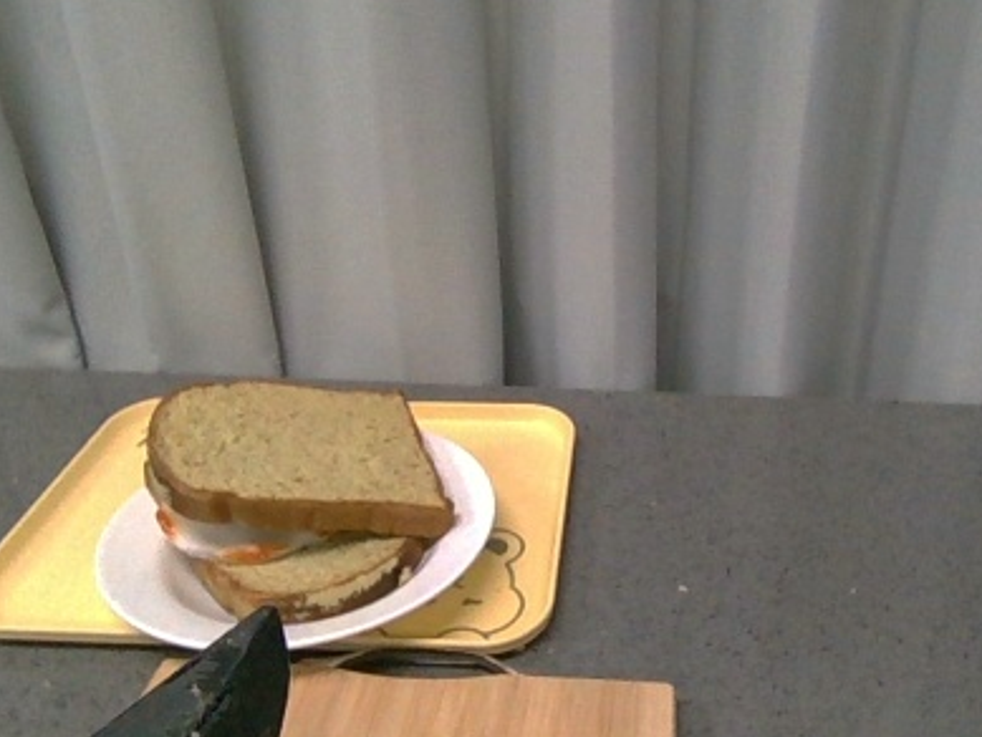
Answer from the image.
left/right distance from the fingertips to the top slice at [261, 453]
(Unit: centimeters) Left: 17.5 centimeters
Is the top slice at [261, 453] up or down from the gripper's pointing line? Down
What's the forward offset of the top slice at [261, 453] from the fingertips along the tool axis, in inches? 13.5 inches
